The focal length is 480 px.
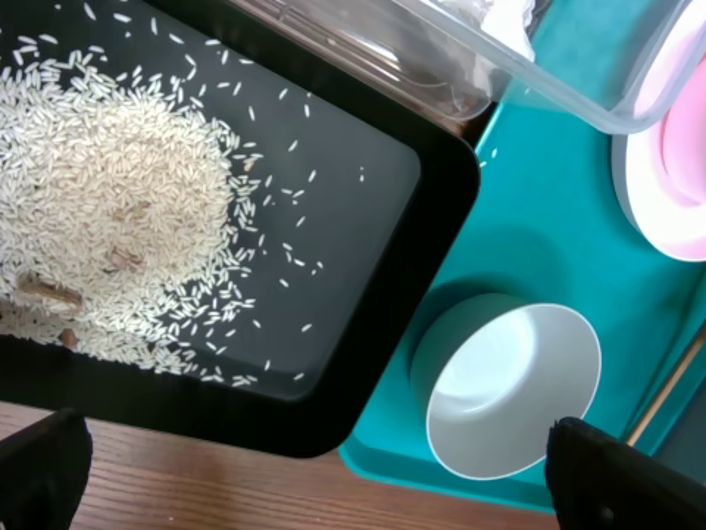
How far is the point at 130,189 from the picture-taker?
21.8 centimetres

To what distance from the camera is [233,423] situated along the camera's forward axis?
25.7cm

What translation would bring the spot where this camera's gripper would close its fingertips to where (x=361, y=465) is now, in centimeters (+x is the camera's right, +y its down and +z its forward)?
(1.2, 9.7, 21.6)

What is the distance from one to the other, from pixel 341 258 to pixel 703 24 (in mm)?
182

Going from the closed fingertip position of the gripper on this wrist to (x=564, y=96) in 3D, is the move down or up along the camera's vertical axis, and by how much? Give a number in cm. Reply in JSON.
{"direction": "up", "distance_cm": 9.1}

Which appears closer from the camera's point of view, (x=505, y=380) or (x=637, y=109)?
(x=637, y=109)

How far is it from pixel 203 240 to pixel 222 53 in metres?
0.090

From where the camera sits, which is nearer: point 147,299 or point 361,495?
point 147,299

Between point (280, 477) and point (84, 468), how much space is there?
243 millimetres

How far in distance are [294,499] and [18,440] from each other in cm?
28.3

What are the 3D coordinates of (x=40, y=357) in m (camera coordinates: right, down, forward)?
(-0.156, 0.046, 0.226)

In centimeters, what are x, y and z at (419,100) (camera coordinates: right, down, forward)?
(3.5, -8.7, 25.6)

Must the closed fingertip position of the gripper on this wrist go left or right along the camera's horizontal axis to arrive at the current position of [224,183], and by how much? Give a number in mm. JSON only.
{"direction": "left", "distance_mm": 57}

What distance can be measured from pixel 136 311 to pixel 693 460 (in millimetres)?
440

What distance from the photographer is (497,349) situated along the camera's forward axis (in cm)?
33.1

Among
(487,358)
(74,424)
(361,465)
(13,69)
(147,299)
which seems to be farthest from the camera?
(487,358)

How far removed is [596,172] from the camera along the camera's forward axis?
0.316m

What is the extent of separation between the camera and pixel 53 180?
20.6cm

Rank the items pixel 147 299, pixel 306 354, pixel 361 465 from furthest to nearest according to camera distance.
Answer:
pixel 361 465 → pixel 306 354 → pixel 147 299

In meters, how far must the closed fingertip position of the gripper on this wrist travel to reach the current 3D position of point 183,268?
0.170

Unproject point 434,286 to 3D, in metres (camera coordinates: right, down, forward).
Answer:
(0.050, 0.013, 0.301)

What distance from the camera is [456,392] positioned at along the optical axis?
1.097ft

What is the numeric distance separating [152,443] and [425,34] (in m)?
0.262

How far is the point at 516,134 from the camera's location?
0.287 m

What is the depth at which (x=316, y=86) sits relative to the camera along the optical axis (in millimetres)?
231

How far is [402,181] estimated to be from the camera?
0.270m

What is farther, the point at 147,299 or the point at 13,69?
the point at 147,299
